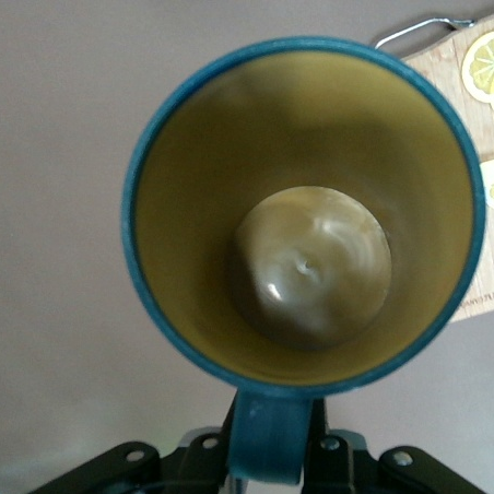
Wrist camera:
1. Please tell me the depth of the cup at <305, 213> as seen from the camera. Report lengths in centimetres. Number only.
19.0
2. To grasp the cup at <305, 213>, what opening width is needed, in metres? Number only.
0.084
